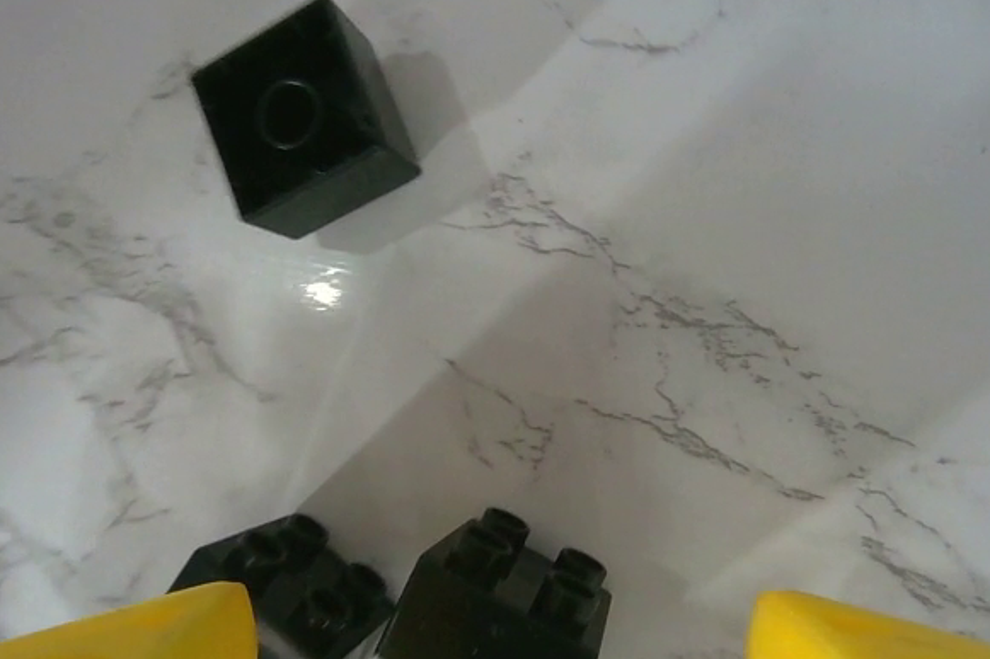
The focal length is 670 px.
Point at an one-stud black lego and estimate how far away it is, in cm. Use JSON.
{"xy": [304, 113], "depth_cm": 12.2}
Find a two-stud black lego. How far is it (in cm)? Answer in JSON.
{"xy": [503, 641], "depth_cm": 10.2}
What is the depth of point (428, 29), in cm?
14.0
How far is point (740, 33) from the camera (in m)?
0.12
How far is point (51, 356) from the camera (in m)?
0.16
